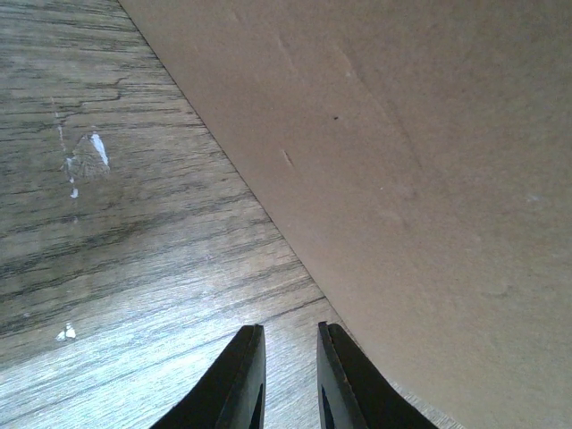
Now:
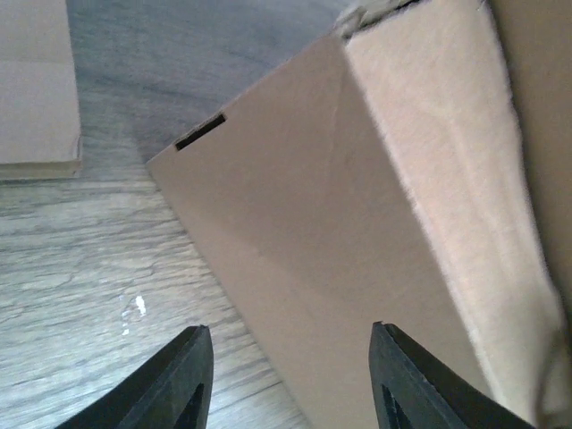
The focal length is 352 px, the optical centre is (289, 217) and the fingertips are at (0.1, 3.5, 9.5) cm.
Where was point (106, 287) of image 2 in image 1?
[29, 107]
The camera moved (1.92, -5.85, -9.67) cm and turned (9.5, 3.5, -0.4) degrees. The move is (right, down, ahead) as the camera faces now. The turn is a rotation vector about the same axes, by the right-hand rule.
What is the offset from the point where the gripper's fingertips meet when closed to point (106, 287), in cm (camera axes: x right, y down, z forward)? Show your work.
Same point in image 1: (29, 107)
Lens distortion: small
Corrected for the turn = (29, 107) rotated by (-9.5, -3.5, 0.4) degrees = (6, 163)
Parallax in y = 163 − 287 = -124 px
Pixels from centre = 163 − 217 = -54 px
Depth = (focal length × move down − pixels from centre × move ahead) / parallax = (352 × (-5.85) − (-54) × (-9.67)) / (-124) = (-2059.2 − 522.18) / (-124) = -2581.38 / (-124) = 20.8 cm
Right of the camera = (x − centre x) × depth / focal length = (106 − 289) × 20.8 / 352 = -10.8 cm
Down from the camera = (y − centre y) × depth / focal length = (287 − 217) × 20.8 / 352 = 4.1 cm
From the fingertips = (right, down, depth) − fingertips = (-10.8, 4.1, 20.8) − (0.1, 3.5, 9.5) = (-10.9, 0.6, 11.3) cm
Would closing now pinch that exact spot? no
